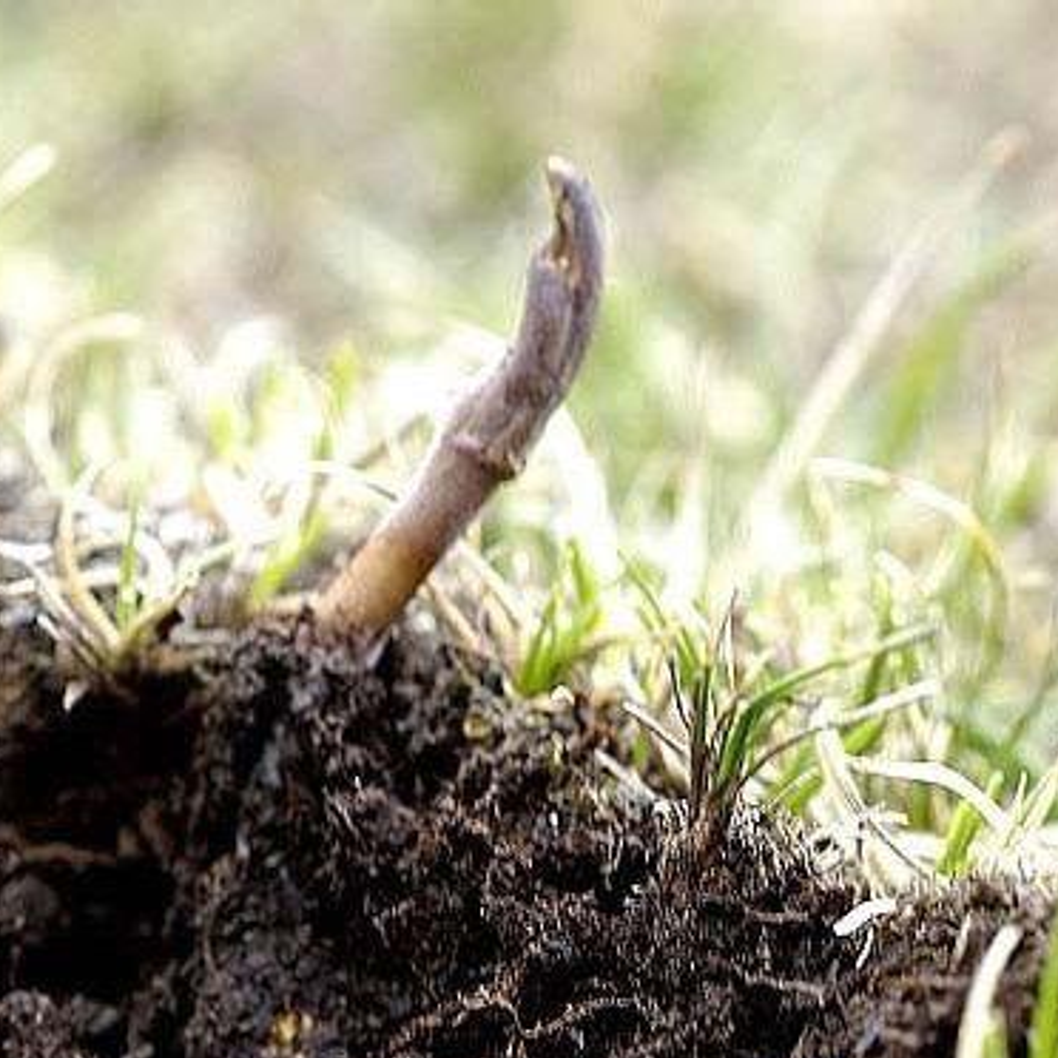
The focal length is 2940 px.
(1) Guess how far point (1, 786) is from the lens.
Solution: ~0.198 metres
(2) Depth reading at the cordyceps fungus?
Solution: ~0.178 metres
(3) how far away is point (769, 811) from the camera in this shot
Solution: ~0.173 metres
